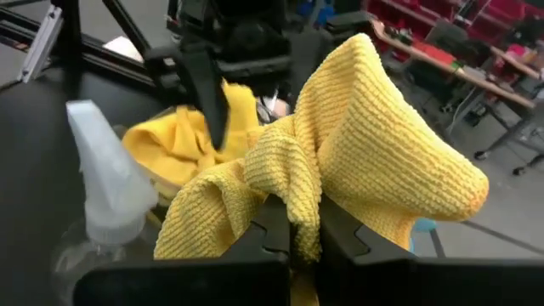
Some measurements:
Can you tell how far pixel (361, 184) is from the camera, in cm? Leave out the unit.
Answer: 9.2
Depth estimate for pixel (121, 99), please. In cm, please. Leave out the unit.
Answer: 54.5
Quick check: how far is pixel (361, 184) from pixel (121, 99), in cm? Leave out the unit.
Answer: 57.3
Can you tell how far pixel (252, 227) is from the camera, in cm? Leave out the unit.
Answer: 7.4
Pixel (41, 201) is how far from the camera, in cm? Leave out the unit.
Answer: 35.5
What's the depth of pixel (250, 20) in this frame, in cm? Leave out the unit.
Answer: 21.7
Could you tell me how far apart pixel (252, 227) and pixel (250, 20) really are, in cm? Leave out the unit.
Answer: 19.1
